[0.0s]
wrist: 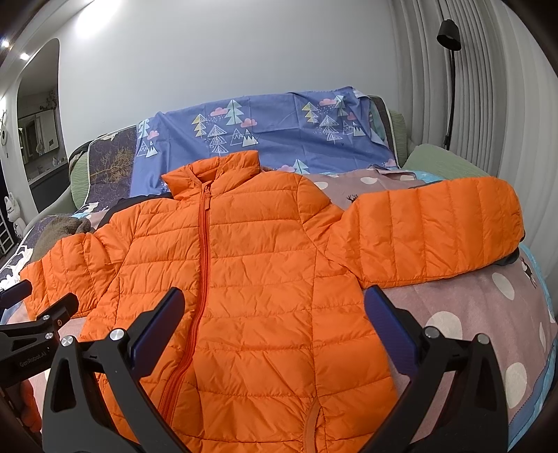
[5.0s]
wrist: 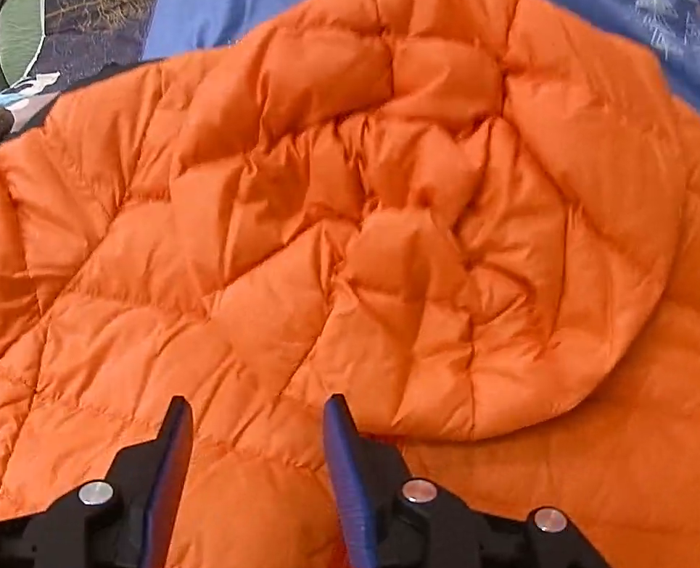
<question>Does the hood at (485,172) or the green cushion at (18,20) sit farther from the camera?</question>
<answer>the green cushion</answer>
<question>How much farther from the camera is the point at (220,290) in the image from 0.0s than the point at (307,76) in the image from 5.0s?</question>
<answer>0.115 meters</answer>
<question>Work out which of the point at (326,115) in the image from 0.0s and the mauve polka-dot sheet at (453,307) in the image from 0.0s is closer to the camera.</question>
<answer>the mauve polka-dot sheet at (453,307) in the image from 0.0s</answer>
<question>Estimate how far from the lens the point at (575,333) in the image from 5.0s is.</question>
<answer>~0.171 meters</answer>
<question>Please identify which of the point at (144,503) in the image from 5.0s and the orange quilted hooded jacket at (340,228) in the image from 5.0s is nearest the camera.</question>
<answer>the point at (144,503) in the image from 5.0s</answer>
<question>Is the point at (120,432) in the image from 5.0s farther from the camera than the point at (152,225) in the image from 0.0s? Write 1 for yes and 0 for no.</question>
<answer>0</answer>
